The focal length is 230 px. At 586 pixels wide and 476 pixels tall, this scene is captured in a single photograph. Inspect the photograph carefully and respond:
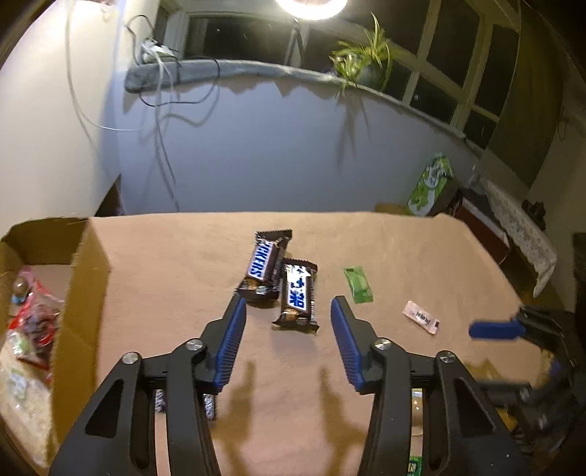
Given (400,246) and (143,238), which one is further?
(400,246)

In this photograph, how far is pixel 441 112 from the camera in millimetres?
1368

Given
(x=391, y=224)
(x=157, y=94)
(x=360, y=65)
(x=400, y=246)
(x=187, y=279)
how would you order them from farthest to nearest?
1. (x=360, y=65)
2. (x=157, y=94)
3. (x=391, y=224)
4. (x=400, y=246)
5. (x=187, y=279)

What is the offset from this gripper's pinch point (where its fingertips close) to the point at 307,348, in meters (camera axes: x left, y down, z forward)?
(-0.015, 0.054, 0.043)

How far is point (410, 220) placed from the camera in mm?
359

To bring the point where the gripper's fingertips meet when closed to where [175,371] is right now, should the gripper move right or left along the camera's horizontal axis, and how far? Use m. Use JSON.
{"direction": "left", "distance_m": 0.038}

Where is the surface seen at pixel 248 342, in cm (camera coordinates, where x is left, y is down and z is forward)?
(3.3, 8.1, 16.8)

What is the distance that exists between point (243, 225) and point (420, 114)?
0.786 meters

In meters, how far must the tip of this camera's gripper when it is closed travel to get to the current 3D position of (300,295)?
0.059

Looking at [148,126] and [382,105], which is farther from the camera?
[382,105]

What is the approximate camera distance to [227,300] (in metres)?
0.191

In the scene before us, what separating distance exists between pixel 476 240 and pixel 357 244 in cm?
32.7

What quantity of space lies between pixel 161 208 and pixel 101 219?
484 millimetres

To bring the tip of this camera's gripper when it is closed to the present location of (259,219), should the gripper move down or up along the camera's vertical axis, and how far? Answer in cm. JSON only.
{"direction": "up", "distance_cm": 6.4}

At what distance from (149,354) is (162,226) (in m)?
0.153

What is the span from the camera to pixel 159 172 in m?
0.573

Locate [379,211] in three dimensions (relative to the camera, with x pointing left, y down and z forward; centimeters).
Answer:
(-38.1, -13.0, 89.7)

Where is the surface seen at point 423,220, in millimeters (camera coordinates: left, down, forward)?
(-254, -40, 373)

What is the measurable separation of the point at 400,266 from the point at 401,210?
2.460ft

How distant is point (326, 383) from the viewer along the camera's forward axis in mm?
152

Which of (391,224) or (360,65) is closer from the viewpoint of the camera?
(391,224)

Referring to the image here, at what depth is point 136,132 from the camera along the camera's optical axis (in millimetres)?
465

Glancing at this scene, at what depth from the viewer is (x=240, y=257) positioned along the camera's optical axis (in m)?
0.230

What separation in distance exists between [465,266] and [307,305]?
0.313 metres

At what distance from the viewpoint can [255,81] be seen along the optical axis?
47.2 centimetres

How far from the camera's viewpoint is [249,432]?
11.4cm

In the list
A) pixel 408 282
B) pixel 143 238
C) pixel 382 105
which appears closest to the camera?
pixel 143 238
